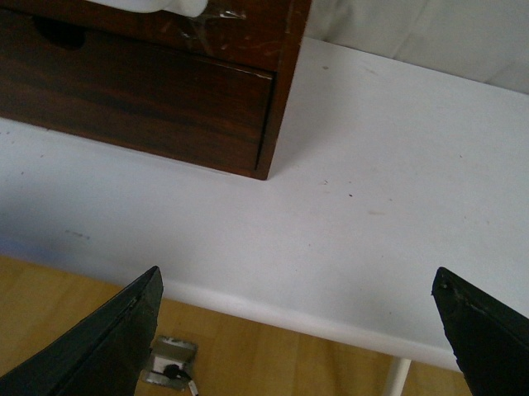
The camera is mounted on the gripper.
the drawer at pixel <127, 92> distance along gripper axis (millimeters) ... 207
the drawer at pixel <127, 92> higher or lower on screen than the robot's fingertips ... higher
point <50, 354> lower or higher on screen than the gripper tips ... lower
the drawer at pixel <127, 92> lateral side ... left
